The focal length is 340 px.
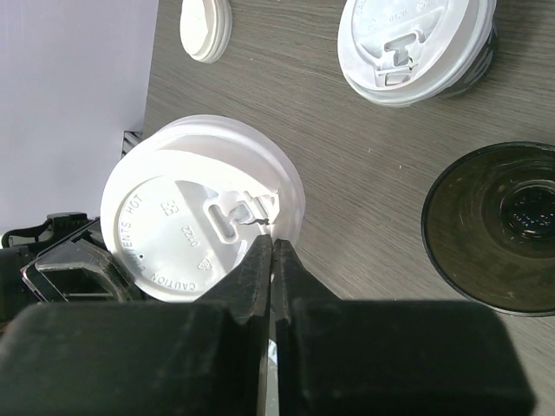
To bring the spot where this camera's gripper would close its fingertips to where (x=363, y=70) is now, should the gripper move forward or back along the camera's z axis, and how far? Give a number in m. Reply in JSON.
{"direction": "forward", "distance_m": 0.058}

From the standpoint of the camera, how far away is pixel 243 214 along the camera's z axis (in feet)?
0.482

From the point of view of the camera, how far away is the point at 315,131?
0.365m

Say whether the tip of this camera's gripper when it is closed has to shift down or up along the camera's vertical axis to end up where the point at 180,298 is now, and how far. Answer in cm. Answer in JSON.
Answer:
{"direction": "down", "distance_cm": 2.5}

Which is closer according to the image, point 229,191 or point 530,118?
point 229,191

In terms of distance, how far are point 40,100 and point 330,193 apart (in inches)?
21.57

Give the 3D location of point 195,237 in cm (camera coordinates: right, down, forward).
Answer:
(-3.8, 1.4, 15.5)

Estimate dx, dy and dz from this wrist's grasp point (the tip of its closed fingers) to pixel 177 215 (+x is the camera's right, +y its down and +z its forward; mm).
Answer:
(-43, -15, 2)

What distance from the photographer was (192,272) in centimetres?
16.1

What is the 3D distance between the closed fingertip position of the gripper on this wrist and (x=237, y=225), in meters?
0.018

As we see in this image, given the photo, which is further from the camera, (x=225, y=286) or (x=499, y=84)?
(x=499, y=84)

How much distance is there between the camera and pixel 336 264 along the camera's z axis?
1.194ft

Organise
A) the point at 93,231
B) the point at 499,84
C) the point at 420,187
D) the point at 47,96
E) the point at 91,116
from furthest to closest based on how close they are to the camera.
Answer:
1. the point at 91,116
2. the point at 47,96
3. the point at 420,187
4. the point at 499,84
5. the point at 93,231

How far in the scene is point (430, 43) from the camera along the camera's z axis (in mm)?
181

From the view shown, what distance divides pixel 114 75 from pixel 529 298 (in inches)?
28.01

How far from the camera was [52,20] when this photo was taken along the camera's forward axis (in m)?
0.541

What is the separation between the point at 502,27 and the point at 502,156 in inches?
4.69

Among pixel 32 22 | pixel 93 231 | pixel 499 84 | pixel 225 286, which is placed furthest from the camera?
pixel 32 22

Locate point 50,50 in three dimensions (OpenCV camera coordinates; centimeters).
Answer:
(-37.9, -26.1, 55.8)

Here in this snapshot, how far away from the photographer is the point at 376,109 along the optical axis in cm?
31.3

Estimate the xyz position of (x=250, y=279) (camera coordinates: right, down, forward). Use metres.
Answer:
(-0.008, 0.020, 0.096)

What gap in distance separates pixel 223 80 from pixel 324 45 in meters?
0.174

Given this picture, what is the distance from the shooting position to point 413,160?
0.965 feet

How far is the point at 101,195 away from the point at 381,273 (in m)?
0.654

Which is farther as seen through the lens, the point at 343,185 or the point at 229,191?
the point at 343,185

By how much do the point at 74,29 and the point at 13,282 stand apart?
1.667ft

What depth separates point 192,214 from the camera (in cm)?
15.1
